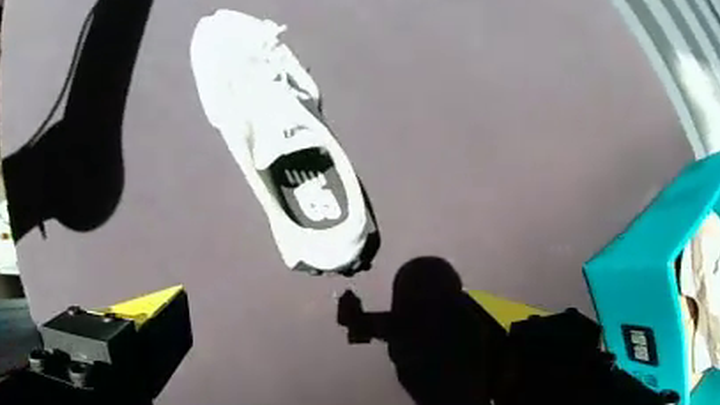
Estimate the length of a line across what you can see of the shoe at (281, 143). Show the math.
Actual size ≈ 7.8 cm
Opposite edges: (239, 166), (324, 120)
Apparent size = √((324 − 239)² + (166 − 120)²) = 97 px
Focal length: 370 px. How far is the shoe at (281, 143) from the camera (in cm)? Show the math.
Depth = focal length × actual size / apparent size = 370 × 7.8 / 97 = 29.8 cm
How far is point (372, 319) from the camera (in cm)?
34.3
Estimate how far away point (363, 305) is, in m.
0.347
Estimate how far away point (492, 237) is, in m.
0.362
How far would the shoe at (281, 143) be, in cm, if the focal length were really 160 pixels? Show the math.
Depth = focal length × actual size / apparent size = 160 × 7.8 / 97 = 12.9 cm
